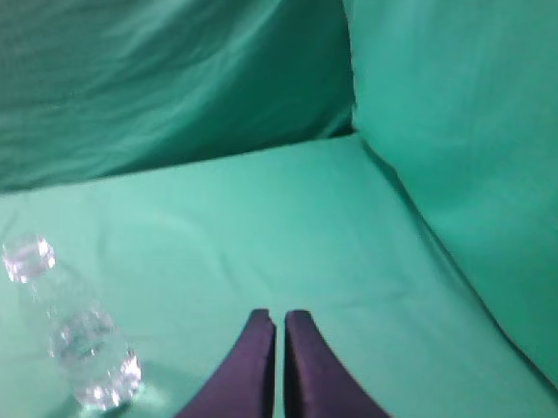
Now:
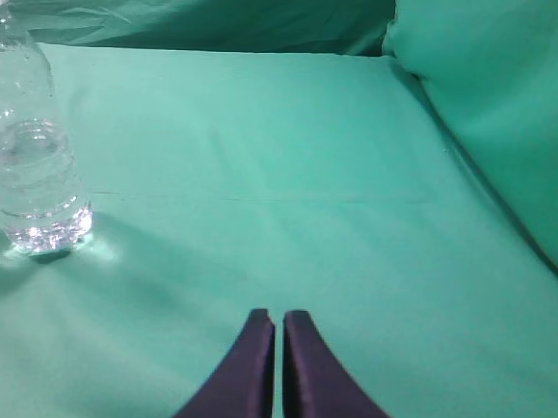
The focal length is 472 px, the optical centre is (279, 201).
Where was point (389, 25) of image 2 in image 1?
[353, 108]
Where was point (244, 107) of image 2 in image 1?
[243, 220]
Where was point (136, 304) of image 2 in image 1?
out of view
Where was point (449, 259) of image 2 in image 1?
[431, 352]
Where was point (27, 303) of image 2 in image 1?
out of view
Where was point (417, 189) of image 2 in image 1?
[399, 282]
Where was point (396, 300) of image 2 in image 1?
[393, 402]
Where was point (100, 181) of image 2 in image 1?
[139, 327]
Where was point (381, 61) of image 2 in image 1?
[352, 140]
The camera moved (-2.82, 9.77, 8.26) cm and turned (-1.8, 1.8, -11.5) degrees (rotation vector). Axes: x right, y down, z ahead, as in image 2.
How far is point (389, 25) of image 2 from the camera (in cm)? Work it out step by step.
Match in image 1: (353, 108)
Lens distortion: small
Without the rotation = (353, 108) rotated by (1.8, -1.8, 11.5) degrees = (357, 108)
Parallax in y = 108 − 25 = 83 px
Pixels from centre = 108 − 201 = -93 px
Depth = (focal length × move down − pixels from centre × move ahead) / parallax = (472 × 9.77 − (-93) × 8.26) / 83 = (4611.44 − (-768.18)) / 83 = 5379.62 / 83 = 64.8 cm
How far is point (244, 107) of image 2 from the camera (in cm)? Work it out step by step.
Match in image 1: (243, 220)
Lens distortion: small
Without the rotation = (243, 220) rotated by (1.8, -1.8, 11.5) degrees = (227, 196)
Parallax in y = 196 − 107 = 89 px
Pixels from centre = 196 − 201 = -5 px
Depth = (focal length × move down − pixels from centre × move ahead) / parallax = (472 × 9.77 − (-5) × 8.26) / 89 = (4611.44 − (-41.3)) / 89 = 4652.74 / 89 = 52.3 cm
